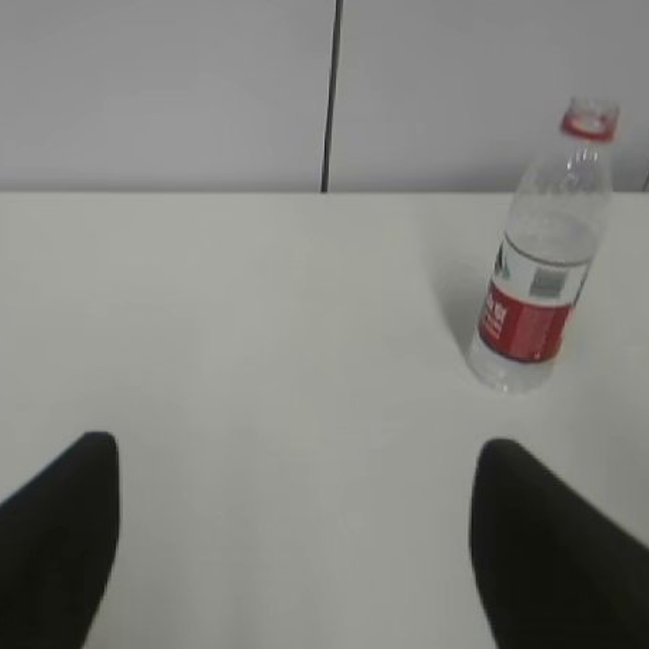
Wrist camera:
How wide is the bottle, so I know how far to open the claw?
around 5.7 cm
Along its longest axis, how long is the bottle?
around 21.7 cm
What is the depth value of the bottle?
around 45.4 cm
